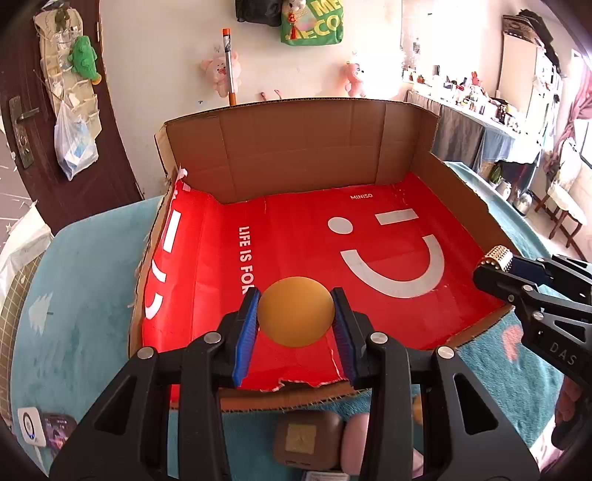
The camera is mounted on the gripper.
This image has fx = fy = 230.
Q: In three-dimensional space, how far apart are the surface at (x=224, y=275) and the surface at (x=256, y=413) in millimeters? No need to be exact.
A: 143 millimetres
Q: In three-dimensional space, how far apart are the orange ball @ (x=294, y=312) and the cardboard box @ (x=306, y=148) in millimeters? No need to be exact.
A: 234 millimetres
Q: In three-dimensional space, how far apart are the red sheet @ (x=302, y=240) and the surface at (x=333, y=387) in millimeters? No need to be exact.
A: 166 millimetres
Q: In three-dimensional space, how far apart are the surface at (x=193, y=275) and the surface at (x=232, y=184) in millimeters? No need to be exact.
A: 142 millimetres
Q: In three-dimensional space, how far apart are the surface at (x=294, y=353) and the surface at (x=228, y=118) in millimeters? No need to be exact.
A: 256 millimetres
Q: What's the distance from my viewpoint to the cardboard box @ (x=306, y=148) in millimeters? No need to be exact.
A: 283 millimetres
